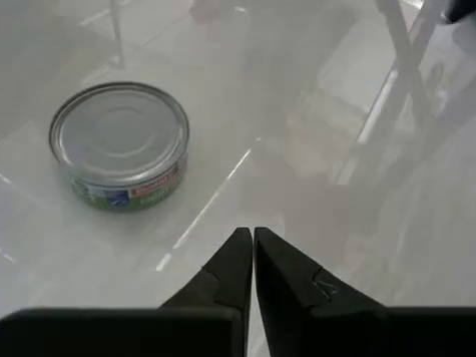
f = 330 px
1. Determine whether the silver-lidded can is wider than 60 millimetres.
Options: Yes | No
Yes
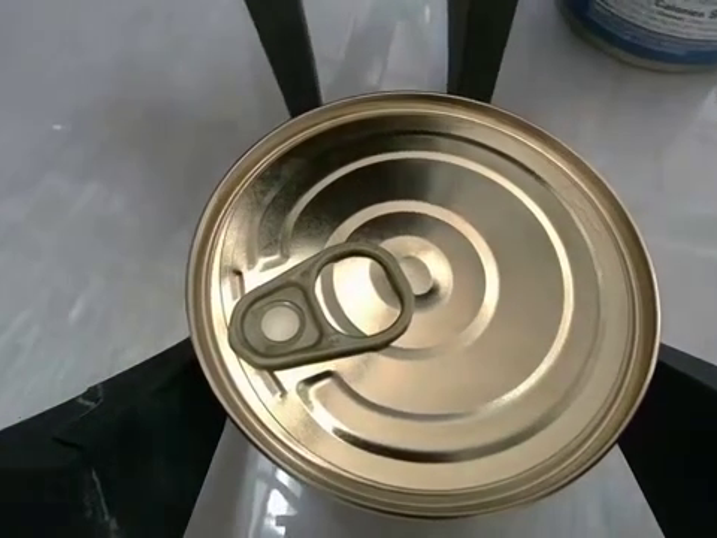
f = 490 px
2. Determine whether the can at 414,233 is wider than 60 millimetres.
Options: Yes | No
Yes
